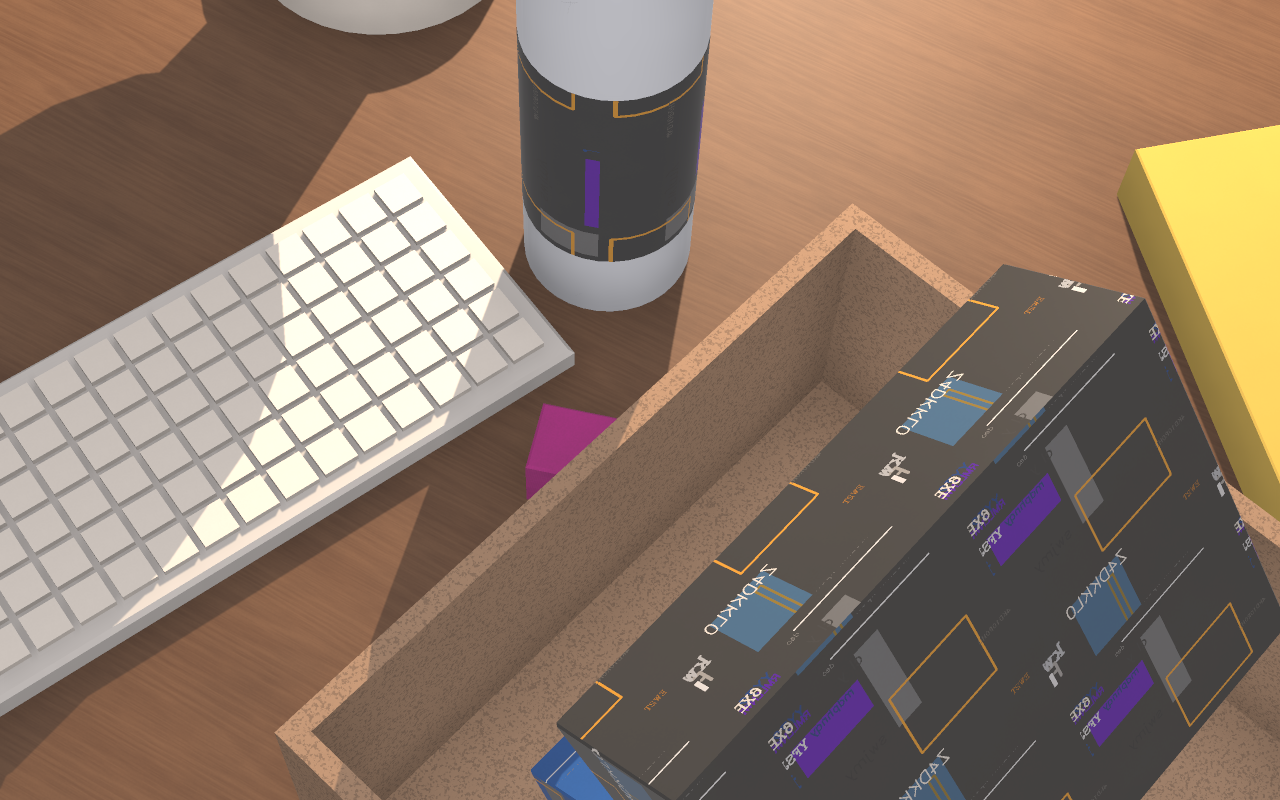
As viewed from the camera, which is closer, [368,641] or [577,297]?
[368,641]

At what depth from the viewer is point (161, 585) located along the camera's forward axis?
2.600 ft

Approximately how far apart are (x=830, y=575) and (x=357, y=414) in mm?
316

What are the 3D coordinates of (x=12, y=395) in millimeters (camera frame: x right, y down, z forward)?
(-265, -2, 830)

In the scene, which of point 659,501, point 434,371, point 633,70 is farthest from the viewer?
point 434,371

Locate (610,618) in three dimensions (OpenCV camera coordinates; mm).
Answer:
(-12, 89, 803)

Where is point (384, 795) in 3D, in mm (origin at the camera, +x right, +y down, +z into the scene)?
(-99, 153, 758)

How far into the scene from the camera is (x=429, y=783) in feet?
2.515

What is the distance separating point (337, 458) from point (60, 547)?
0.383ft

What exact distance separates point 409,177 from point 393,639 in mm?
292

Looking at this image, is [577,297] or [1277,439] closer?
[1277,439]

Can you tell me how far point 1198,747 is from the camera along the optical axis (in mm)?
784

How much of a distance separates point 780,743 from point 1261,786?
0.307 meters

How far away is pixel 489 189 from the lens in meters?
0.912

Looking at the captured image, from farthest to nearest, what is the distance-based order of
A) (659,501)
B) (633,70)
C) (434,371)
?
(434,371), (659,501), (633,70)

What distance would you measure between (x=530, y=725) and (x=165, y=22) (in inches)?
15.93

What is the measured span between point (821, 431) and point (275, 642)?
0.812ft

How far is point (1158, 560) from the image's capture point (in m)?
0.633

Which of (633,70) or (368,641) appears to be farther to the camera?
(368,641)

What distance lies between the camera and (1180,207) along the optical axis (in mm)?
875

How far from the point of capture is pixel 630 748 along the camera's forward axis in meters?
0.562

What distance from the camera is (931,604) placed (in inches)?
22.74

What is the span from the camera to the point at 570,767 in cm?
70.2
